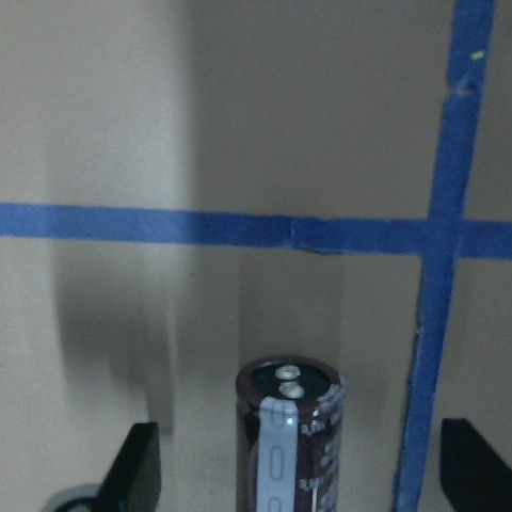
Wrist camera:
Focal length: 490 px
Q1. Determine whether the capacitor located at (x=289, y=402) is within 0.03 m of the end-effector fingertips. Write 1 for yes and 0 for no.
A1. 0

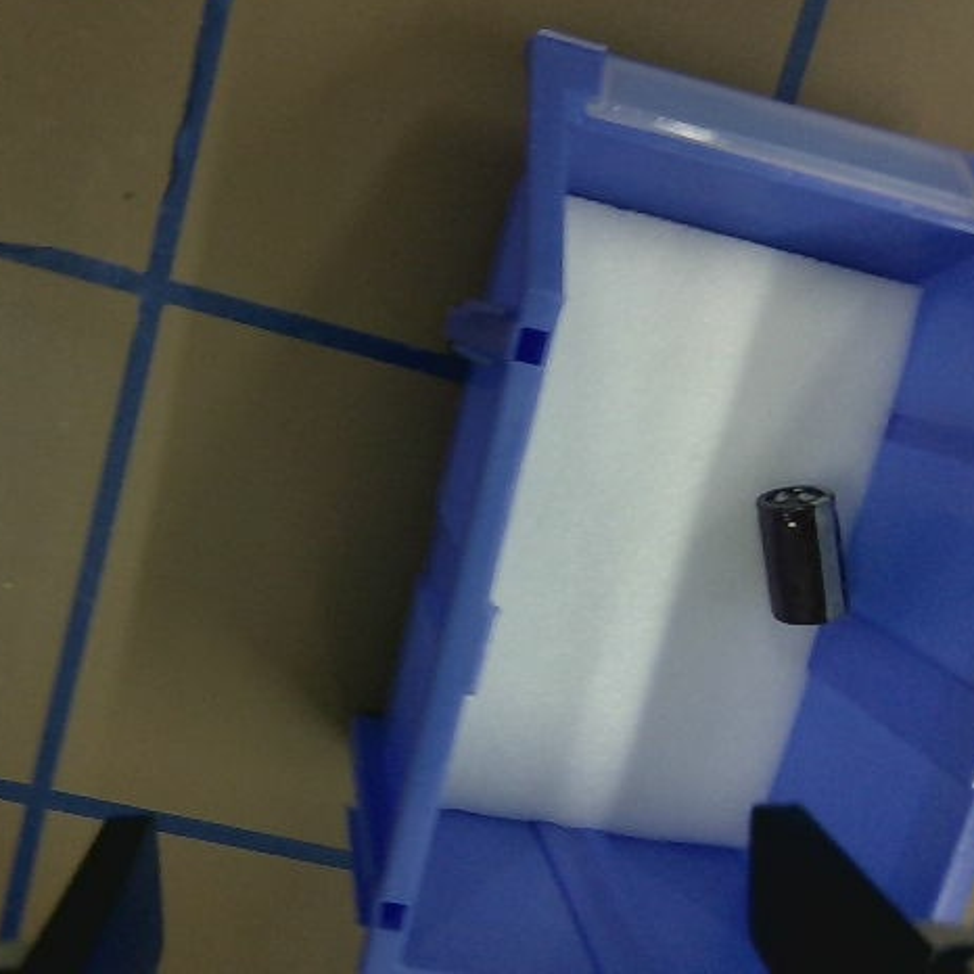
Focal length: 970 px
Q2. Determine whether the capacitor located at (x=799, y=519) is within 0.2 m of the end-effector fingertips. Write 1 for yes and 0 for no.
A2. 0

